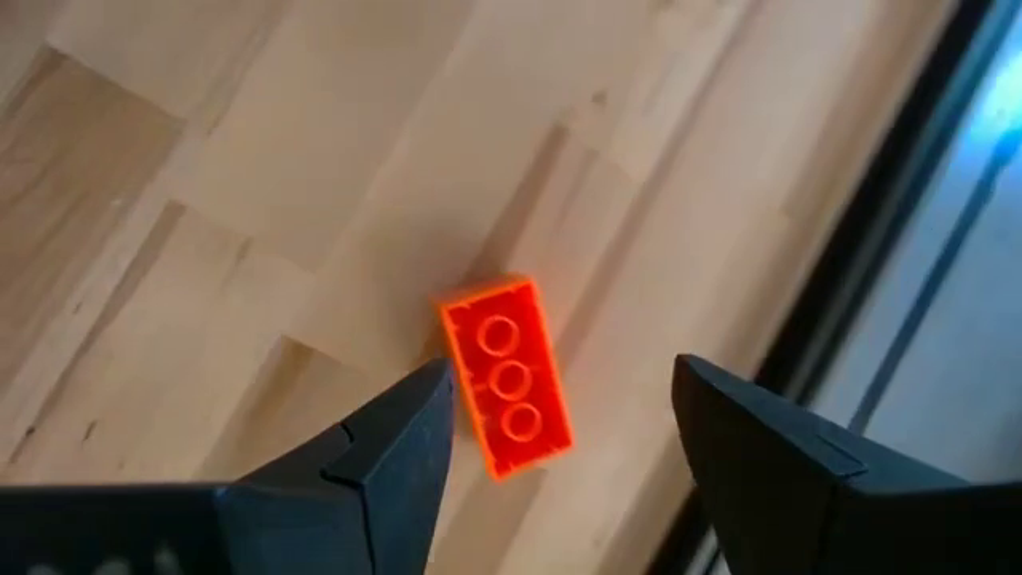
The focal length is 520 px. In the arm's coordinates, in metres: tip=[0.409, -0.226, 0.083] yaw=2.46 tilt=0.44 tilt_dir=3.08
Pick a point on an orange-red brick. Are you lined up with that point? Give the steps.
Orange-red brick: at (508, 396)
Spot straight below the gripper: (483, 325)
Gap right in the image ~ 0.010 m
Gap up in the image ~ -0.024 m
Image right, in the arm's axes = (cos(yaw), sin(yaw)) = (cos(2.46), sin(2.46)) = (-0.777, 0.630)
Image up, in the arm's axes = (-sin(yaw), cos(yaw)) = (-0.630, -0.777)
Move = gap right * image right + gap up * image up = 0.010 * (-0.777, 0.630) + (-0.024) * (-0.630, -0.777) = (0.007, 0.025) m
New position = tip + move = (0.409, -0.226) + (0.007, 0.025) = (0.416, -0.201) m
Length of the move = sqrt(0.007**2 + 0.025**2) = 0.026 m
Lined up (within 0.02 m)? 0.026 >= 0.02, so no
